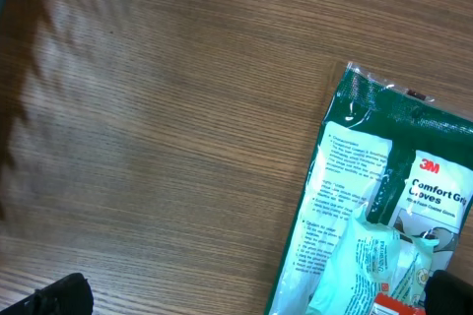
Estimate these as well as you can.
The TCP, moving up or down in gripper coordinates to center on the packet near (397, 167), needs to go 2.7 cm down.
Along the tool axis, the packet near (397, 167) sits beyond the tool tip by 15.0 cm.
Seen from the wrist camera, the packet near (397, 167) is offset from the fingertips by 10.6 cm right.
